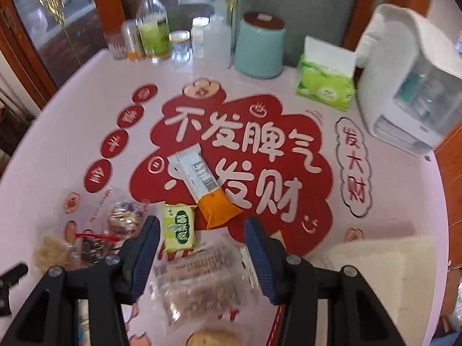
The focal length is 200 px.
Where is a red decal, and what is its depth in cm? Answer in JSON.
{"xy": [233, 154], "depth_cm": 32.0}
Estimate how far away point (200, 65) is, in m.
0.441
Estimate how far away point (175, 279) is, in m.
0.197
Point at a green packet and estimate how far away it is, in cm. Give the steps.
Pixel: (179, 227)
Edges: (179, 203), (179, 251)
Apparent span = 251 - 203 = 48 px
Physical span ≈ 6.3 cm
Distance = focal length * physical span / apparent span = 200 * 6.3 / 48 = 26.2 cm
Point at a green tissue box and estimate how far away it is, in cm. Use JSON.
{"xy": [326, 82], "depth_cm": 32.9}
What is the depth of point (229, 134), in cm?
33.9
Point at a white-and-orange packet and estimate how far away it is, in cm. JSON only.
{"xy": [205, 188], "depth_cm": 27.4}
